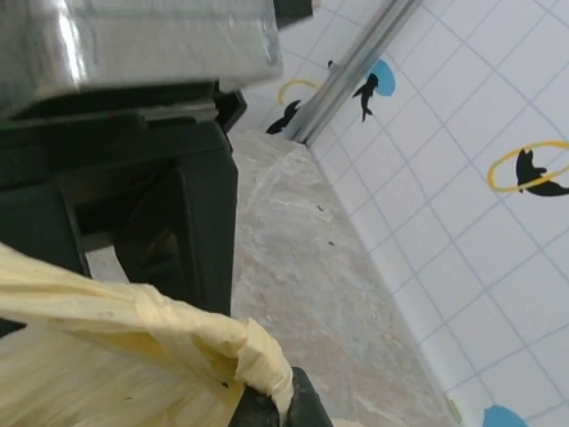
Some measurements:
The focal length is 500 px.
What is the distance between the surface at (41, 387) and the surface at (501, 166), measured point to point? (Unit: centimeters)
61.0
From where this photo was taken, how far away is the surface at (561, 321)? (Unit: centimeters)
54.3
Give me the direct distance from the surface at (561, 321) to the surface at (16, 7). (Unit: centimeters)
60.0
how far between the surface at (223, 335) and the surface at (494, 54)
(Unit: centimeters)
67.4
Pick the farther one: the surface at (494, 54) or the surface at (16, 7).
surface at (494, 54)
